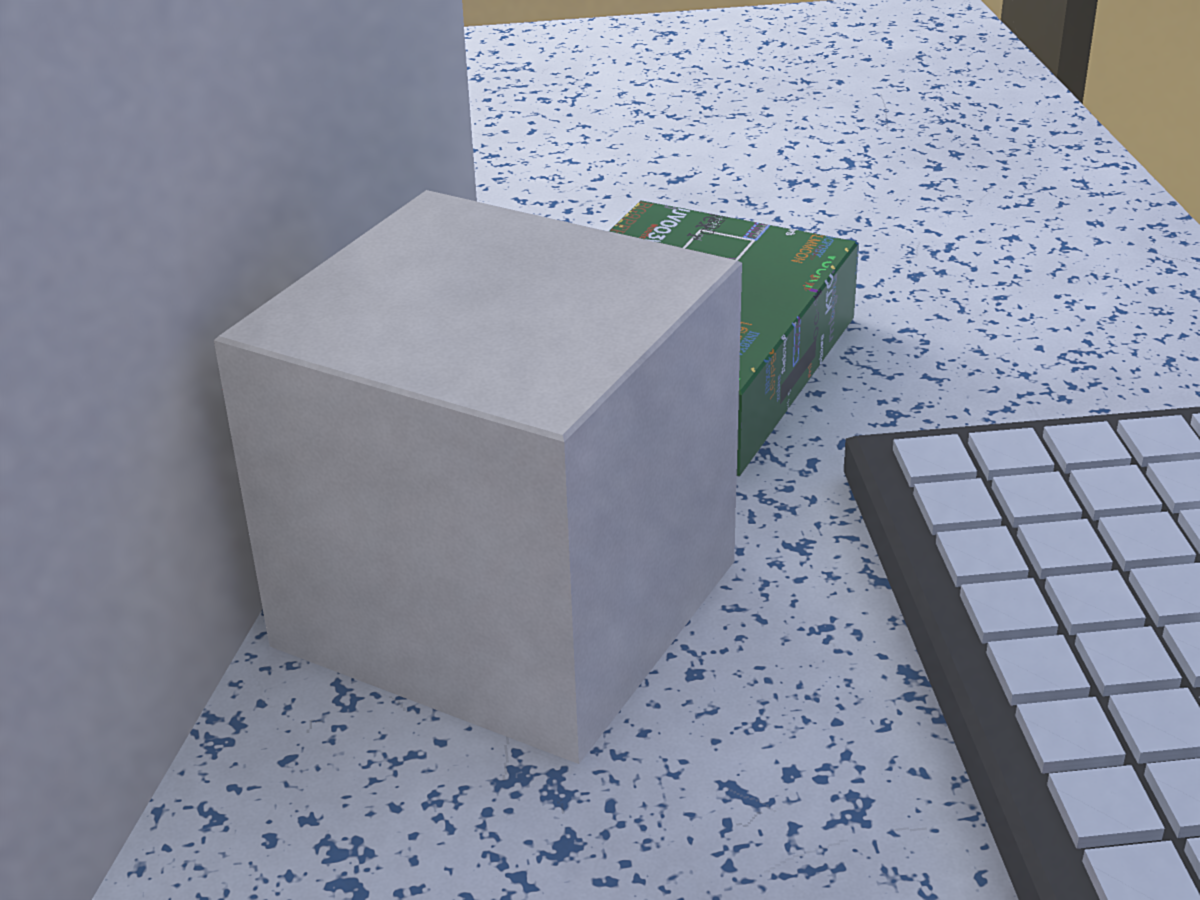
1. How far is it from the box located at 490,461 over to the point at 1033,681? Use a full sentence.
The Euclidean distance from the box located at 490,461 to the point at 1033,681 measures 12 cm.
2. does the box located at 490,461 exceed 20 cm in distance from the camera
yes
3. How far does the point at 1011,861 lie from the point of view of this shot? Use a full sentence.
Relative to the camera, the point at 1011,861 sits at a depth of 31 cm.
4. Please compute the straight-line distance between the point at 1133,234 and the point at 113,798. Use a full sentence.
The actual distance between the point at 1133,234 and the point at 113,798 is close to 36 cm.
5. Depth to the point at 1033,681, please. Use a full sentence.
The camera depth at the point at 1033,681 is 33 cm.
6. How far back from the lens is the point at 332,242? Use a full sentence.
The point at 332,242 sits 41 cm from the camera.
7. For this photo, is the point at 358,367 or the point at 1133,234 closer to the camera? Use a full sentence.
Measured from the camera, the closer of the point at 358,367 and the point at 1133,234 is the point at 358,367.
